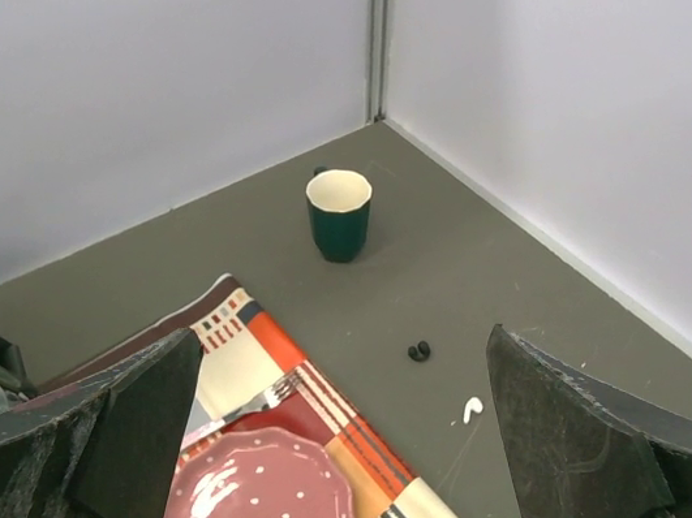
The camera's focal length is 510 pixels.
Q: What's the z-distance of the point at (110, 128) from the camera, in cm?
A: 72.9 cm.
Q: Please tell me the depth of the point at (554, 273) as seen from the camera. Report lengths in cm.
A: 71.9 cm.
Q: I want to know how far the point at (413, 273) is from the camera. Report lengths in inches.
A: 28.3 in.
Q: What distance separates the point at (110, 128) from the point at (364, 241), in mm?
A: 394 mm.
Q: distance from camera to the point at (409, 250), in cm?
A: 74.9 cm.
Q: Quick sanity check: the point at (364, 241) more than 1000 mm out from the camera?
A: No.
